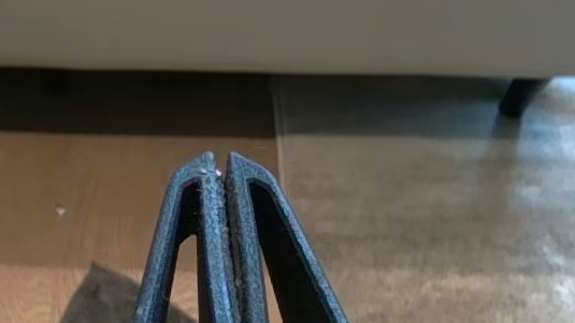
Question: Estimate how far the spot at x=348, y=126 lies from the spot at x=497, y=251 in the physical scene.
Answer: ~25.6cm

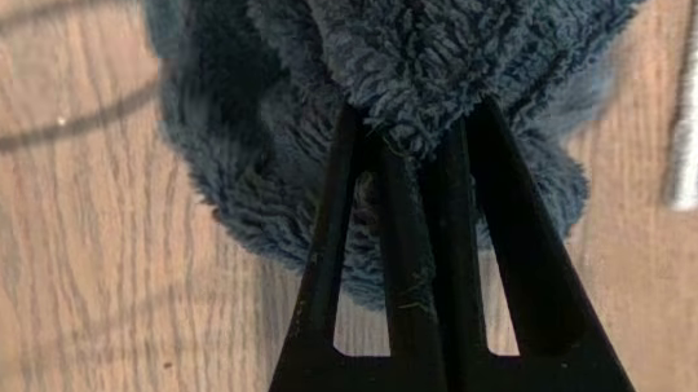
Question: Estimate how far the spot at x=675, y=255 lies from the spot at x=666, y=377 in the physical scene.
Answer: ~6.4cm

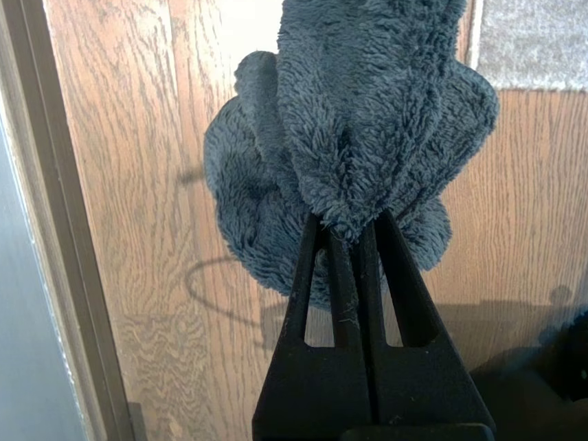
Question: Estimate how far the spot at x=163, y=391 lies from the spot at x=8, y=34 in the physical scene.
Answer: ~45.2cm

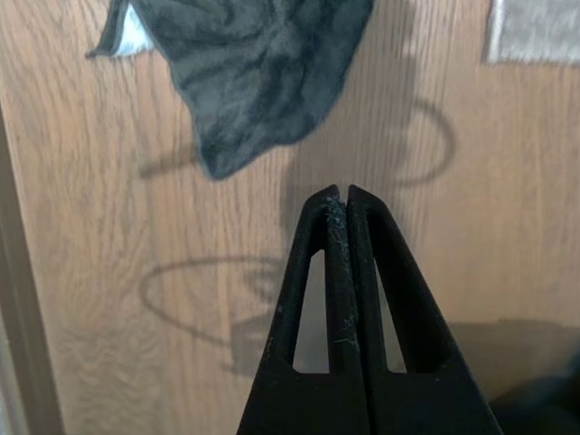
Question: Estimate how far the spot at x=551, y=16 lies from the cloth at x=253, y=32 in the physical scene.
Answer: ~23.3cm

